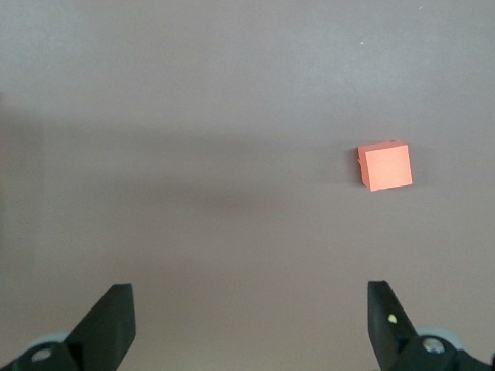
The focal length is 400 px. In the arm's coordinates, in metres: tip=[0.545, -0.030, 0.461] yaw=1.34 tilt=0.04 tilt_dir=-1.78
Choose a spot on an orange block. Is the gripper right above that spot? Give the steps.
Orange block: pixel (385, 169)
Where the gripper would land: (281, 146)
Gap right in the picture ≈ 0.151 m
Gap up in the picture ≈ -0.026 m
Picture right, in the arm's axes = (cos(yaw), sin(yaw)) = (cos(1.34), sin(1.34)) = (0.229, 0.973)
Picture up, in the arm's axes = (-sin(yaw), cos(yaw)) = (-0.973, 0.229)
Move = gap right × picture right + gap up × picture up = 0.151 × (0.229, 0.973) + (-0.026) × (-0.973, 0.229) = (0.060, 0.141) m
Target = tip + move = (0.545, -0.030) + (0.060, 0.141) = (0.605, 0.111) m
Distance to move = √(0.060² + 0.141²) = 0.153 m
Lined up (within 0.02 m)? 0.153 ≥ 0.02, so no
